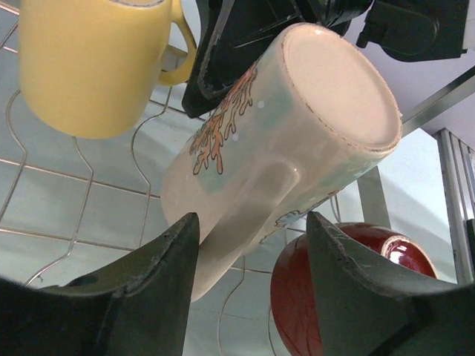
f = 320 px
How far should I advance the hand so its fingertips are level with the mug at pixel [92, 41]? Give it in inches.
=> Approx. 2.9in.
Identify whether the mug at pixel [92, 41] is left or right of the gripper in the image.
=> For the mug at pixel [92, 41], it's left.
